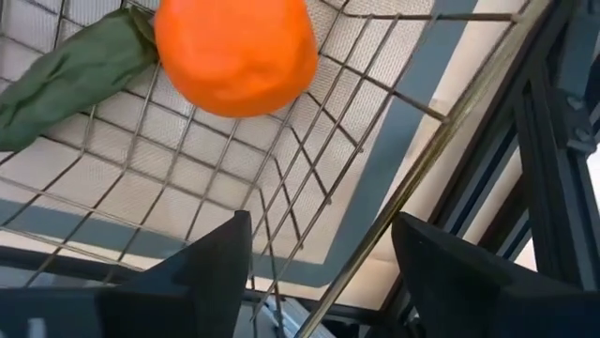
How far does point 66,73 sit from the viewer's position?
0.510 feet

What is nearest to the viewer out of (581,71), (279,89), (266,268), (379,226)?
(379,226)

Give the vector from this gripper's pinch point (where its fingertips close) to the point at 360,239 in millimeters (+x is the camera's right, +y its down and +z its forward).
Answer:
(40, 37, 139)

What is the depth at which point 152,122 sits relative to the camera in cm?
19.9

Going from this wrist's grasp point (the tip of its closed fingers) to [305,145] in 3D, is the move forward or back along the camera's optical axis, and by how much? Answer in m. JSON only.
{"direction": "forward", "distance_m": 0.104}

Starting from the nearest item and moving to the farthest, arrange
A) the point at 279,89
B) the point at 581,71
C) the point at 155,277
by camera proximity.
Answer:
the point at 155,277, the point at 279,89, the point at 581,71

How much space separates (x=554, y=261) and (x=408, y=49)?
5.51 inches

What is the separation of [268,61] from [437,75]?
124mm

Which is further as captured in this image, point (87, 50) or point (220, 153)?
point (220, 153)

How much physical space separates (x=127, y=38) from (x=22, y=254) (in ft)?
0.657

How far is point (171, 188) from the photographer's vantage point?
0.718 ft

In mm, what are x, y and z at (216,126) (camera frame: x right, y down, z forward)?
(-55, -31, 203)

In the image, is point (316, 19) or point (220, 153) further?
point (220, 153)

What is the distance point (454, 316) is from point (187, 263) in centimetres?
6.4

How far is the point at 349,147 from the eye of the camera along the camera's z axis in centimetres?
21.5

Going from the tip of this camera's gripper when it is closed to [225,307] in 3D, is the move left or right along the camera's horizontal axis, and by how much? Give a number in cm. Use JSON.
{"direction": "left", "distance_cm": 2.9}

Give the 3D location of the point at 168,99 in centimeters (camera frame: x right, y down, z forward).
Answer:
(-8.4, -4.6, 19.4)

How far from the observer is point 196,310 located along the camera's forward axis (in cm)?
6.0

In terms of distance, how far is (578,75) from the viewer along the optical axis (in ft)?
0.543

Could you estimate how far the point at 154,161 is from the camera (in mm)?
210

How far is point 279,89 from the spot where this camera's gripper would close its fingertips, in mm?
70

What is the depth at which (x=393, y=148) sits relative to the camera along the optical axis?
21.8cm

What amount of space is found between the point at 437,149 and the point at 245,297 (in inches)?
9.14

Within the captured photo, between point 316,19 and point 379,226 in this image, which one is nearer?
point 379,226

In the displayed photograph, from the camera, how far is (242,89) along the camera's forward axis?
0.138 metres

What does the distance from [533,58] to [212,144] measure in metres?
0.210

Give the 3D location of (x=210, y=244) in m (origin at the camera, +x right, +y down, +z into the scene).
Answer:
(-0.023, 0.018, 0.078)
